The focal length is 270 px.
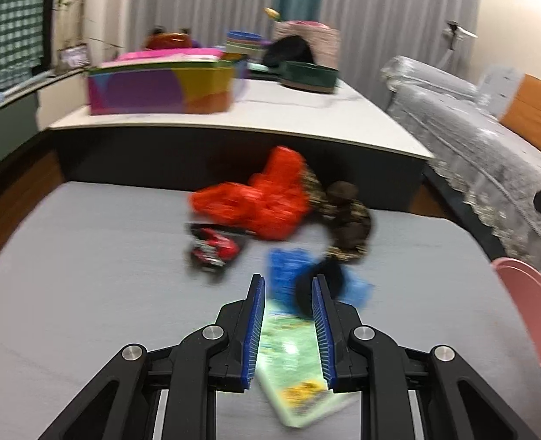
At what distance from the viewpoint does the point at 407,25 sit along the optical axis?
1538 millimetres

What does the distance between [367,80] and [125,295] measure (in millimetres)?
2266

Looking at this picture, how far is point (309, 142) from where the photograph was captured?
12.59 inches

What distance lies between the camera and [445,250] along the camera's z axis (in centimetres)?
31.8

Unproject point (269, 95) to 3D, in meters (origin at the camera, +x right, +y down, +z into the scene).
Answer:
(-0.005, -0.239, 0.475)

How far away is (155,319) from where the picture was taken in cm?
21.3

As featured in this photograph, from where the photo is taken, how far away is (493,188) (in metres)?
0.661

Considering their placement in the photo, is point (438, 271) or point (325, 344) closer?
point (325, 344)

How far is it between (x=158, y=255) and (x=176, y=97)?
21.1 cm

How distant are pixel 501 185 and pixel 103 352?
3.350 ft

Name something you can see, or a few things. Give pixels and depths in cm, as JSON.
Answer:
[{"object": "gray mat", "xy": [72, 301], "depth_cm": 20.6}]

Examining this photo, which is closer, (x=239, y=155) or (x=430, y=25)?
(x=239, y=155)

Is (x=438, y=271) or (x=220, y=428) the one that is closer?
(x=220, y=428)

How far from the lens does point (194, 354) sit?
68mm

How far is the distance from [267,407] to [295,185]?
22.6 centimetres

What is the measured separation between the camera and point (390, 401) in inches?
1.91

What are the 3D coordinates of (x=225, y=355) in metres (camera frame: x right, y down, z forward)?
(-0.014, 0.041, 0.072)

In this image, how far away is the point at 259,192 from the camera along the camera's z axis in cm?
29.0
